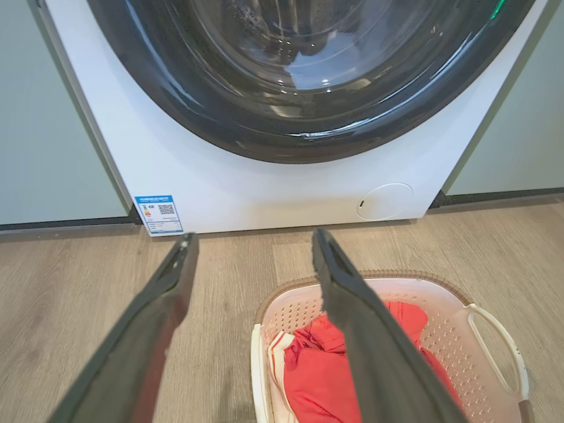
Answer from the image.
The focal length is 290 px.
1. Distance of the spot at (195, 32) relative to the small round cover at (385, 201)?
0.46 m
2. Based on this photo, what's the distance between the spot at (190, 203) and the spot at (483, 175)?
0.59 m
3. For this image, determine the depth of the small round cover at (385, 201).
0.60 m
